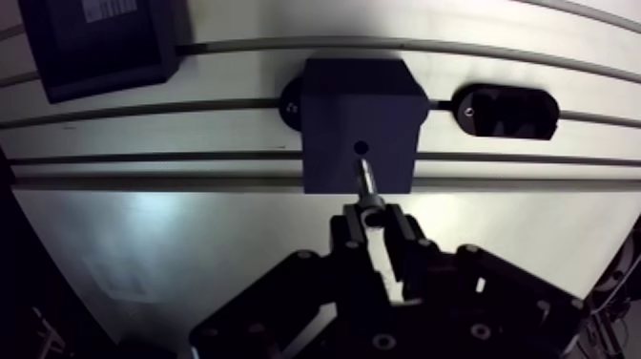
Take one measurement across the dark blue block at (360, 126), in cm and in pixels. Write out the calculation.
Physical size ≈ 7.4 cm
Opposite edges: (300, 126), (420, 126)
Size in the image = 420 - 300 = 120 px
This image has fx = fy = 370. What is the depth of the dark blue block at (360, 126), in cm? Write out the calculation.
Depth = focal length · physical size / size in the image = 370 · 7.4 / 120 = 22.8 cm
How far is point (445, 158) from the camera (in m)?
0.32
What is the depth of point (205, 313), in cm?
46.5
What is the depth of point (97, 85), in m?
0.25
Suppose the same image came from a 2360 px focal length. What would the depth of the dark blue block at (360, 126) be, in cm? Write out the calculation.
Depth = focal length · physical size / size in the image = 2360 · 7.4 / 120 = 145.5 cm
